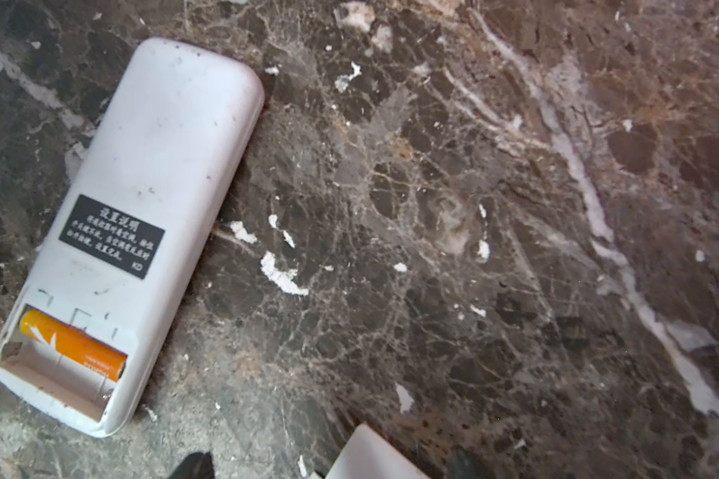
A stop to keep the battery at (x=43, y=327) from being dragged toward the gripper should go on which side of the battery at (x=43, y=327), left or right, in the camera's view?
right
Would someone who claims the battery at (x=43, y=327) lies right of the image centre be mistaken?
yes
